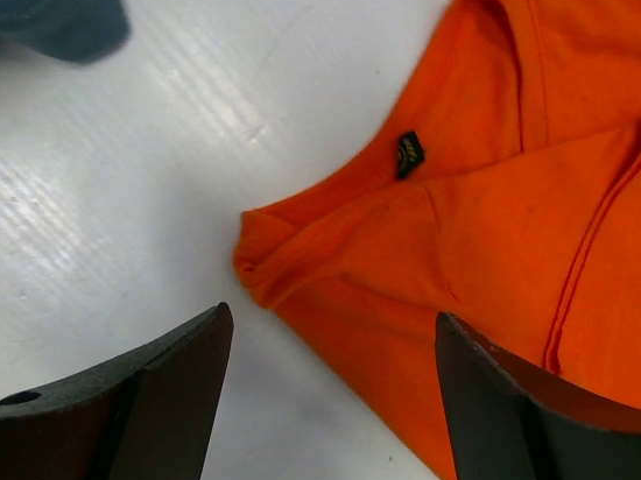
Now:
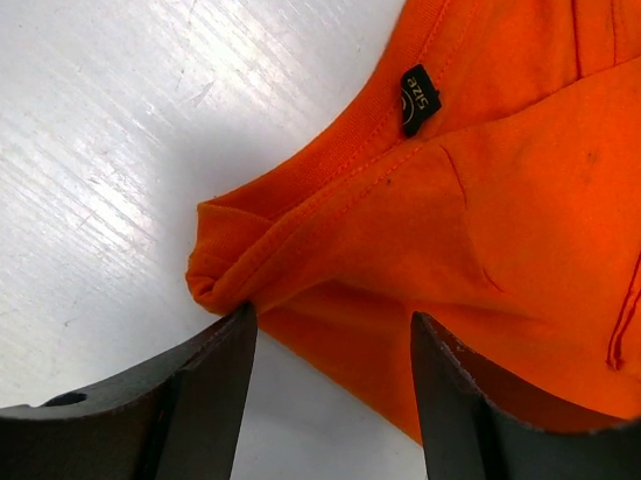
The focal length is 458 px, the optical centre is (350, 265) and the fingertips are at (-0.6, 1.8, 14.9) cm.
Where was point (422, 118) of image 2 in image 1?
[411, 167]
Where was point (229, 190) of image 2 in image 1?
[266, 204]
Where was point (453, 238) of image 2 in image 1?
[428, 257]
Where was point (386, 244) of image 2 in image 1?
[381, 255]
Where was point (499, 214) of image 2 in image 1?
[460, 243]
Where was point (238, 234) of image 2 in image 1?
[274, 234]
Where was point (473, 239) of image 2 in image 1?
[442, 260]
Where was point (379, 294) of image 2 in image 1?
[372, 292]
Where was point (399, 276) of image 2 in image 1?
[388, 280]
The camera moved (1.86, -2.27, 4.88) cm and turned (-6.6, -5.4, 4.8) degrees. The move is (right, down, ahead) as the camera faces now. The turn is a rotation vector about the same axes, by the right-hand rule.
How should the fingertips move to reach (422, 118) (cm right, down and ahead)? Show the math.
Match in image 1: (411, 167)
Lens distortion: small
Without the rotation = (411, 167) rotated by (6.6, 5.4, -4.8) degrees = (447, 101)
Disparity in x = 447 − 422 = 25 px
Pixels from centre = 447 − 350 = 97 px
Depth = (focal length × move right − pixels from centre × move ahead) ÷ disparity = (458 × 1.86 − 97 × 4.88) ÷ 25 = (851.88 − 473.36) ÷ 25 = 378.52 ÷ 25 = 15.1 cm
Right of the camera = (x − centre x) × depth ÷ focal length = (422 − 350) × 15.1 ÷ 458 = 2.4 cm
Down from the camera = (y − centre y) × depth ÷ focal length = (118 − 265) × 15.1 ÷ 458 = -4.8 cm
Offset = (right, down, depth) − fingertips = (2.4, -4.8, 15.1) − (-0.6, 1.8, 14.9) = (3.0, -6.6, 0.2) cm
Between the fingers? no
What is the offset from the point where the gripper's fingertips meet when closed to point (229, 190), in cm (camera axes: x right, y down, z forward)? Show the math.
Match in image 1: (266, 204)
Lens distortion: small
Without the rotation = (266, 204) rotated by (6.6, 5.4, -4.8) degrees = (302, 156)
Disparity in x = 302 − 229 = 73 px
Pixels from centre = 302 − 350 = -48 px
Depth = (focal length × move right − pixels from centre × move ahead) ÷ disparity = (458 × 1.86 − (-48) × 4.88) ÷ 73 = (851.88 − (-234.24)) ÷ 73 = 1086.12 ÷ 73 = 14.9 cm
Right of the camera = (x − centre x) × depth ÷ focal length = (229 − 350) × 14.9 ÷ 458 = -3.9 cm
Down from the camera = (y − centre y) × depth ÷ focal length = (190 − 265) × 14.9 ÷ 458 = -2.4 cm
Offset = (right, down, depth) − fingertips = (-3.9, -2.4, 14.9) − (-0.6, 1.8, 14.9) = (-3.3, -4.2, 0.0) cm
Between the fingers? no
